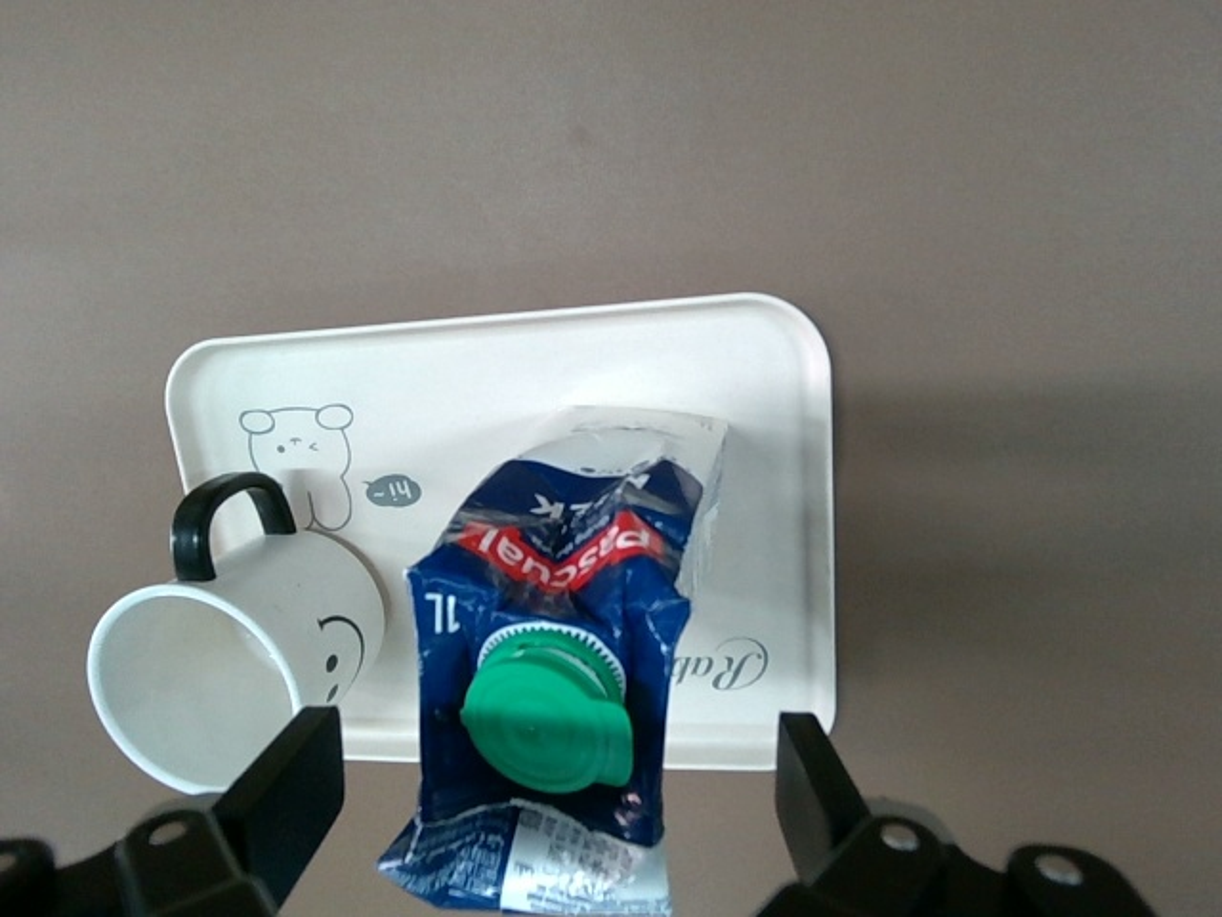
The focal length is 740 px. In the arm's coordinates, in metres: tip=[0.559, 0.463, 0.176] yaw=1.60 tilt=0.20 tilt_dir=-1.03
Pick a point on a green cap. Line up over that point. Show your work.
Green cap: pixel (552, 719)
Where the gripper would land: (567, 730)
Gap right in the picture ≈ 0.002 m
Gap up in the picture ≈ 0.016 m
Picture right, in the arm's axes = (cos(yaw), sin(yaw)) = (cos(1.60), sin(1.60)) = (-0.029, 1.000)
Picture up, in the arm's axes = (-sin(yaw), cos(yaw)) = (-1.000, -0.029)
Move = gap right × picture right + gap up × picture up = 0.002 × (-0.029, 1.000) + 0.016 × (-1.000, -0.029) = (-0.016, 0.002) m
Target = tip + move = (0.559, 0.463) + (-0.016, 0.002) = (0.543, 0.465) m
Length of the move = √((-0.016)² + 0.002²) = 0.016 m
Already lined up (within 0.02 m)? 0.016 < 0.02, so yes
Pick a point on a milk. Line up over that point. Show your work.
Milk: pixel (564, 572)
Where the gripper would land: (567, 730)
Gap right in the picture ≈ -0.002 m
Gap up in the picture ≈ 0.034 m
Picture right, in the arm's axes = (cos(yaw), sin(yaw)) = (cos(1.60), sin(1.60)) = (-0.029, 1.000)
Picture up, in the arm's axes = (-sin(yaw), cos(yaw)) = (-1.000, -0.029)
Move = gap right × picture right + gap up × picture up = -0.002 × (-0.029, 1.000) + 0.034 × (-1.000, -0.029) = (-0.034, -0.003) m
Target = tip + move = (0.559, 0.463) + (-0.034, -0.003) = (0.525, 0.460) m
Length of the move = √((-0.034)² + (-0.003)²) = 0.034 m
Already lined up (within 0.02 m)? 0.034 ≥ 0.02, so no
